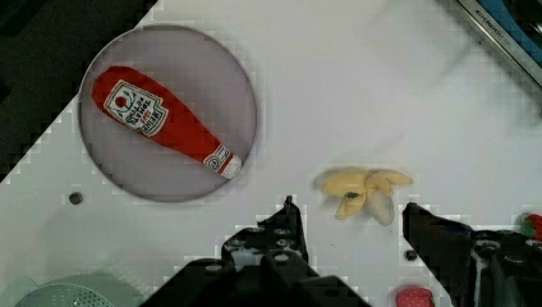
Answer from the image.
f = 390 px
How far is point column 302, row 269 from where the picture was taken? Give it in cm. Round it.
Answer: Around 10 centimeters
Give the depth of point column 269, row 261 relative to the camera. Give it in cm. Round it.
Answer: Around 11 centimeters
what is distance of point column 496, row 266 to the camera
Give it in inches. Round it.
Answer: Around 4 inches
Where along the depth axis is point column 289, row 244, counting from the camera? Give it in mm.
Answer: Around 121 millimeters
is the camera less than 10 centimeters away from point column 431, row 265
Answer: No
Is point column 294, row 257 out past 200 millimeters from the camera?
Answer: No
